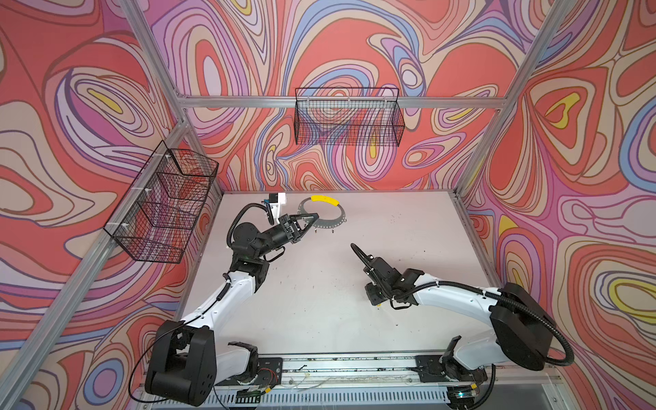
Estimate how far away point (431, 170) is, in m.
1.205
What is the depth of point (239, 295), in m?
0.548
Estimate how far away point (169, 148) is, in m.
0.830
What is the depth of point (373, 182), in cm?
124.3
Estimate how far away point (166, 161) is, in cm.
82.1
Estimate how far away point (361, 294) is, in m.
0.904
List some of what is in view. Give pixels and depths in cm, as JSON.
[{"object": "aluminium frame extrusion", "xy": [180, 133], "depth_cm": 89.8}]
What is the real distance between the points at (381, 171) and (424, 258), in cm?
45.0
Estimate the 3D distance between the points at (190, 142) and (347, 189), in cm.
73.1
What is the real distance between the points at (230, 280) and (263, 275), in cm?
9.4
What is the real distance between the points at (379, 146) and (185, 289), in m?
0.988
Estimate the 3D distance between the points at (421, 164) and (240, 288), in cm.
97.0
